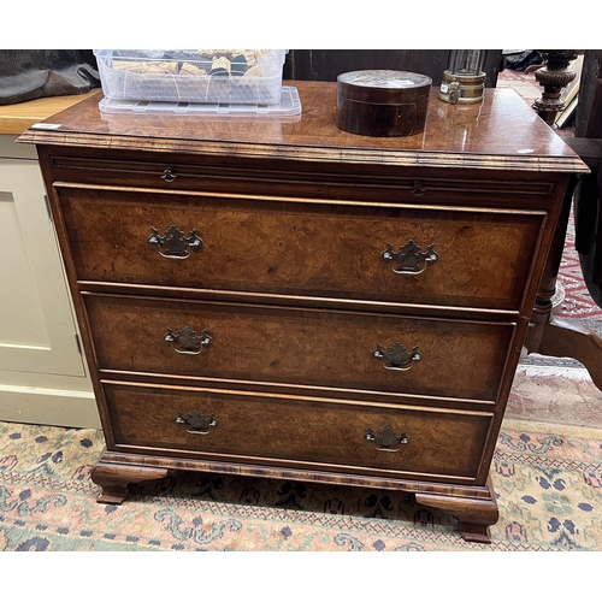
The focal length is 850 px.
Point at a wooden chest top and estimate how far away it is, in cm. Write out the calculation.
Position in the image: (323, 139)
Edges: (24, 134), (578, 158)
Size in the image = sqrt((578 - 24)^2 + (158 - 134)^2) = 555 px
Actual size ≈ 83.6 cm
Depth = focal length * actual size / size in the image = 850 * 83.6 / 555 = 128.0 cm
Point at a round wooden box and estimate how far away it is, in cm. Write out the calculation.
Position in the image: (382, 102)
Edges: (337, 102), (428, 101)
Size in the image = sqrt((428 - 337)^2 + (102 - 101)^2) = 91 px
Actual size ≈ 13.6 cm
Depth = focal length * actual size / size in the image = 850 * 13.6 / 91 = 127.0 cm
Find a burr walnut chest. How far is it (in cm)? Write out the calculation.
Position in the image: (305, 289)
Edges: (69, 275), (531, 304)
Size in the image = sqrt((531 - 69)^2 + (304 - 275)^2) = 463 px
Actual size ≈ 74.5 cm
Depth = focal length * actual size / size in the image = 850 * 74.5 / 463 = 136.8 cm
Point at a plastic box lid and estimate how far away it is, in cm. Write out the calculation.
Position in the image: (205, 107)
Edges: (101, 107), (299, 105)
Size in the image = sqrt((299 - 101)^2 + (107 - 105)^2) = 198 px
Actual size ≈ 32.3 cm
Depth = focal length * actual size / size in the image = 850 * 32.3 / 198 = 138.7 cm
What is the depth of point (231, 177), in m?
1.290
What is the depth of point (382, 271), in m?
1.331
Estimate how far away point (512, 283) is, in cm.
131.6
